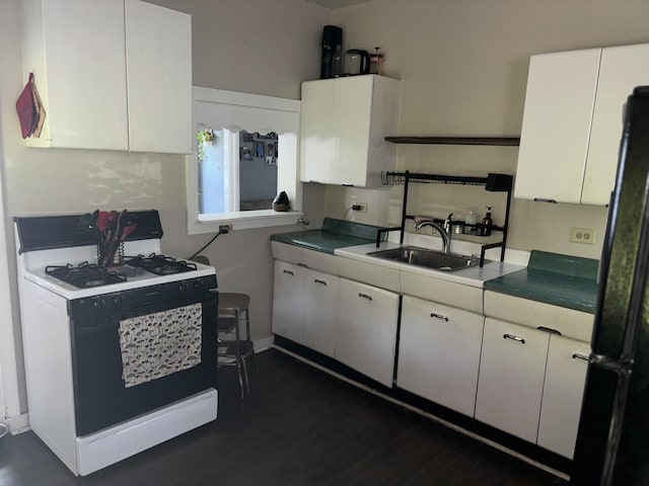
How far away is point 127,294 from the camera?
231 cm

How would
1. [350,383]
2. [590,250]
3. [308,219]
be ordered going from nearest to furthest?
[590,250] < [350,383] < [308,219]

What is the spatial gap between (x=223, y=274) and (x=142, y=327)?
3.89ft

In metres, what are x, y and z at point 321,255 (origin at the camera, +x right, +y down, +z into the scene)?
(-0.02, 0.09, 3.35)

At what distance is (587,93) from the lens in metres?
2.35

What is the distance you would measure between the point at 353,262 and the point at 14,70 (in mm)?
2139

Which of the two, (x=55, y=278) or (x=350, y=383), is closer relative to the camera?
(x=55, y=278)

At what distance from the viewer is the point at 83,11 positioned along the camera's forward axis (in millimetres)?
2268

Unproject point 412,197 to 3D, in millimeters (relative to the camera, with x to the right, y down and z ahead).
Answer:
(640, -329, 3521)

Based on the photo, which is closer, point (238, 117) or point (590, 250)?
point (590, 250)

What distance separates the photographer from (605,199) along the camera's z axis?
2359mm

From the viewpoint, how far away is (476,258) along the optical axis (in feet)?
10.1

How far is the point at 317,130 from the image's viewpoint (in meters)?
3.71

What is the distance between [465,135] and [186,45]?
71.6 inches

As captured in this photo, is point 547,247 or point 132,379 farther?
point 547,247

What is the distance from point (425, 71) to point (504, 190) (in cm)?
105

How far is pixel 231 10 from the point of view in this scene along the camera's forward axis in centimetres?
324

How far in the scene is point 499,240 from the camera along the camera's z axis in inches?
121

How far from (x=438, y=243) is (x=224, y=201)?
2338 millimetres

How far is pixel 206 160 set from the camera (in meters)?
5.15

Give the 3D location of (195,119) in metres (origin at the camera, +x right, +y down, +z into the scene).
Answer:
(-0.84, -0.80, 3.15)

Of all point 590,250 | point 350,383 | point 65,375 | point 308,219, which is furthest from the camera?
point 308,219

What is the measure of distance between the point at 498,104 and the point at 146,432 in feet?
9.08
